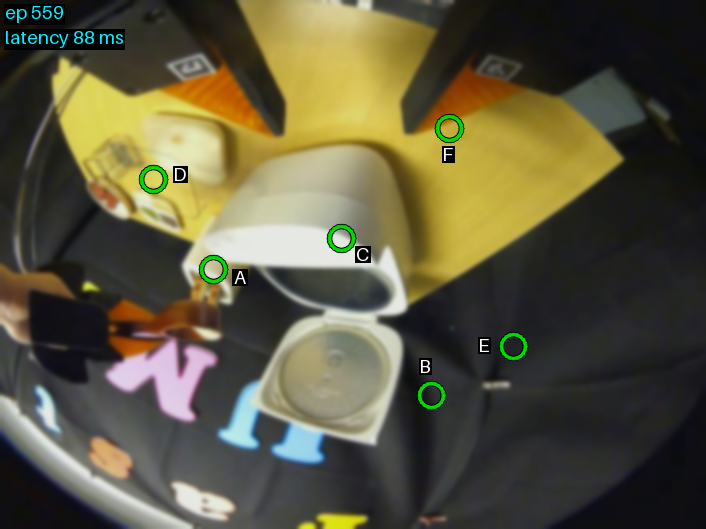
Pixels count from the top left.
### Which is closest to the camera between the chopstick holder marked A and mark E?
chopstick holder marked A

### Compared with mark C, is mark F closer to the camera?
no

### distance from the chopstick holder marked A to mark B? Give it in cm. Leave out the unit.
77.6

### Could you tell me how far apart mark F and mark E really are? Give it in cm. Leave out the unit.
78.8

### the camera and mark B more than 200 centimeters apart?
no

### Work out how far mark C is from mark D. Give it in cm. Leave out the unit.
56.7

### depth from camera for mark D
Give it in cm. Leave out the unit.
48.5

